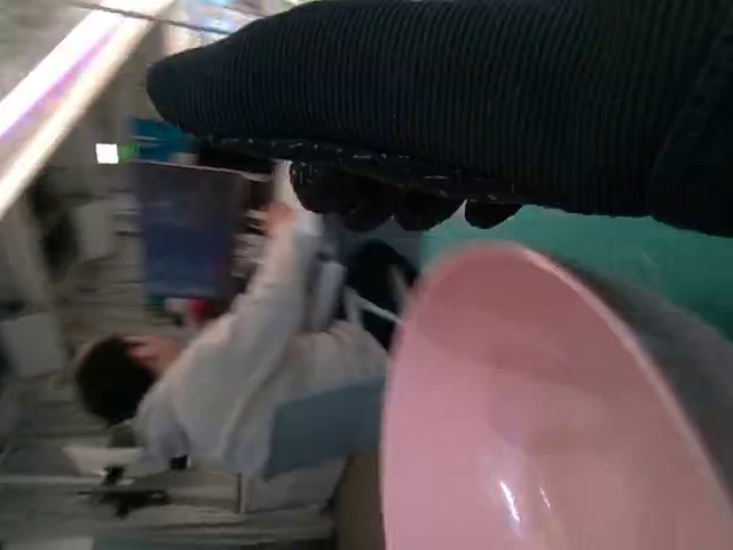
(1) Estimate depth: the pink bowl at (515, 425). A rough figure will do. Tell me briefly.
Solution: The pink bowl at (515, 425) sits about 20 cm away.
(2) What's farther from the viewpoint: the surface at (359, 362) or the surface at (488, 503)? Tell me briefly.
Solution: The surface at (359, 362), by depth.
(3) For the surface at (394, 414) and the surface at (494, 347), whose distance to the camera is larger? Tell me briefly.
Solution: The surface at (394, 414) is further away.
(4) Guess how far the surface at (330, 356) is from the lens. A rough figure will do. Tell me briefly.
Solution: The camera is 105 cm from the surface at (330, 356).
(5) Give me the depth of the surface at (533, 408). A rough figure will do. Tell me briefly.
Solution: Depth: 19 cm.
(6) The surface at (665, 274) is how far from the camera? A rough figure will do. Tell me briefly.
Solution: It's roughly 21 cm from the lens.
